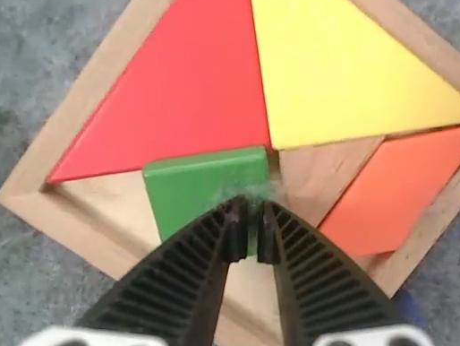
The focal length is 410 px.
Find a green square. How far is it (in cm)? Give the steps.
Position in the image: (185, 185)
Opposite edges: (151, 203), (268, 169)
Span in the image = √((268 − 151)² + (203 − 169)²) = 122 px
True span ≈ 3.8 cm
Depth = focal length × true span / span in the image = 410 × 3.8 / 122 = 12.8 cm
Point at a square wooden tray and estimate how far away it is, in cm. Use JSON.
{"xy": [100, 216], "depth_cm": 13.3}
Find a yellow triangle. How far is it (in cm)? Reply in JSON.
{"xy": [340, 80], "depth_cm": 12.8}
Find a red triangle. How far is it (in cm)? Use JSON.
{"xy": [187, 96], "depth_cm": 12.6}
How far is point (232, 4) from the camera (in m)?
0.123
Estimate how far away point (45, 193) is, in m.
0.127
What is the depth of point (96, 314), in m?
0.081
